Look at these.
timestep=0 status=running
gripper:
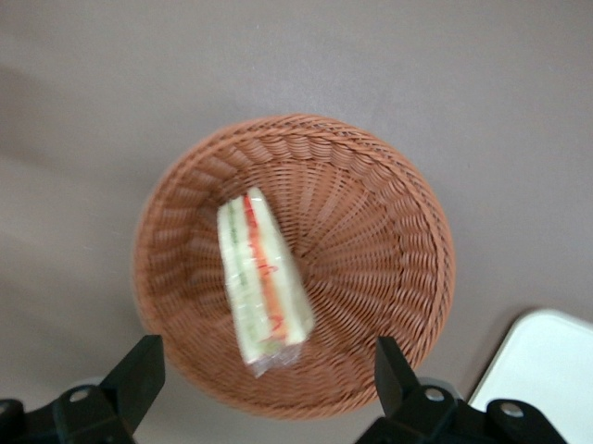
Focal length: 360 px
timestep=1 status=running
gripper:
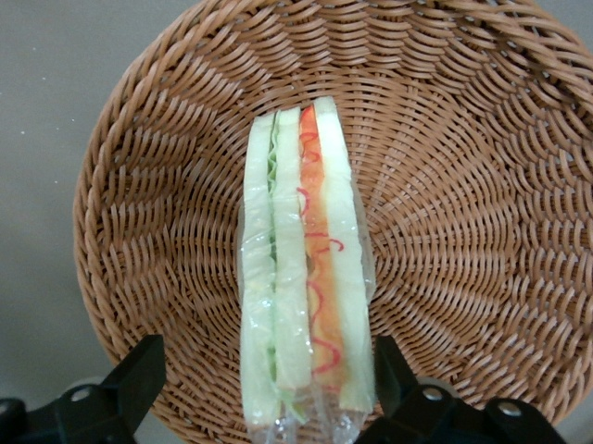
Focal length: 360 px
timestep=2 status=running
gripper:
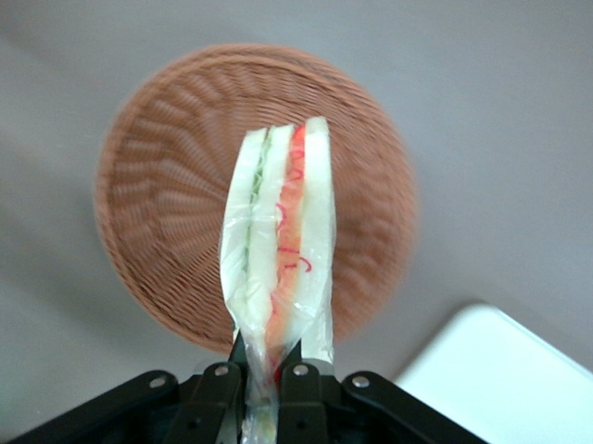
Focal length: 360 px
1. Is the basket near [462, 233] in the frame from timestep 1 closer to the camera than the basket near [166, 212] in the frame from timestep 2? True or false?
true
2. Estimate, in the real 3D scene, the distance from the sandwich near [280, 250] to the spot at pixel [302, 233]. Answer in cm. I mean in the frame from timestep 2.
1.1
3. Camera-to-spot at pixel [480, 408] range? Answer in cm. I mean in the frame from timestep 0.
40.4
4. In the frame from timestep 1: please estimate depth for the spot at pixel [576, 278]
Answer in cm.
19.3
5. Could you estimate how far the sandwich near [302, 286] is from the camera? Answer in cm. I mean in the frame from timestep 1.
13.6
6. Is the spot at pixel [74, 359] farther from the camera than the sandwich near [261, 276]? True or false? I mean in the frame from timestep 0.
true
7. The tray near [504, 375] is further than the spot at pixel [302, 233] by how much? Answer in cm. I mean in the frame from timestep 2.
25.6
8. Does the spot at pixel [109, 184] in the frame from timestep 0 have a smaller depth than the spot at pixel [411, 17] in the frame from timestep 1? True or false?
false
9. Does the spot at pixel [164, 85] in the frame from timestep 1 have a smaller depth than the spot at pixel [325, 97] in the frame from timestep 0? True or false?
true
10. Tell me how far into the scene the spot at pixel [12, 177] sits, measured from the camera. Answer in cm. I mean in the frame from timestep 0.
36.8
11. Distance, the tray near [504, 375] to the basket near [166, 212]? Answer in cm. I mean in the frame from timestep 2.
41.3
